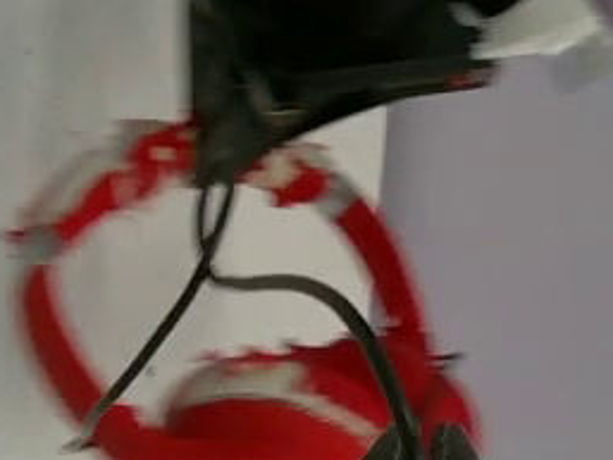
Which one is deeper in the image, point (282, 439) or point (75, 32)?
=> point (75, 32)
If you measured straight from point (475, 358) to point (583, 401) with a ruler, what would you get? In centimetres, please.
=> 8.9 centimetres
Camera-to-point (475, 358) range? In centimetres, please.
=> 67.7 centimetres
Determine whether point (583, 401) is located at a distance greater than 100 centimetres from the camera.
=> no
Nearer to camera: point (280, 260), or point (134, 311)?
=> point (134, 311)
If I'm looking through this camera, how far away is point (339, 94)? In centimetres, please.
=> 33.8 centimetres
